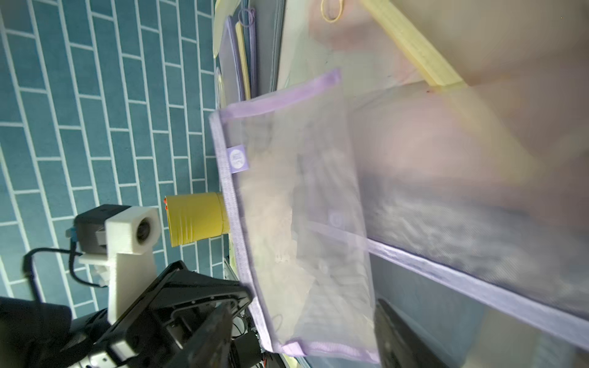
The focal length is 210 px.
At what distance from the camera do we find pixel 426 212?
0.164 m

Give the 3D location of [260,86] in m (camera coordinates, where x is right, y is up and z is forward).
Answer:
(-0.061, 0.167, 0.357)

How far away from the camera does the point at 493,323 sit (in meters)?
0.137

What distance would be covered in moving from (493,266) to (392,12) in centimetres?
19.3

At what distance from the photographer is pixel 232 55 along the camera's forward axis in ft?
1.189

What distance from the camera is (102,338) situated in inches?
5.39

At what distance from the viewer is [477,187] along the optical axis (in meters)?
0.137

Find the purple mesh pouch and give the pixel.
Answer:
[302, 222]

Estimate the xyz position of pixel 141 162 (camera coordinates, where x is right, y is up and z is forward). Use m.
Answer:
(-0.391, 0.066, 0.521)

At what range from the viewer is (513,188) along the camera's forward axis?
12.3cm

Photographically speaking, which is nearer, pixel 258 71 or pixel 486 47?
pixel 486 47

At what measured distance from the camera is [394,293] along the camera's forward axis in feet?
0.639

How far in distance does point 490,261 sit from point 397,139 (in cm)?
10.3

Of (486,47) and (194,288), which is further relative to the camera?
(194,288)

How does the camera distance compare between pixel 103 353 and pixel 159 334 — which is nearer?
pixel 103 353

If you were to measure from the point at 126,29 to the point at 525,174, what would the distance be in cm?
68.1

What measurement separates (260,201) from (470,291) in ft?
0.531

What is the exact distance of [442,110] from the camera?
5.83 inches
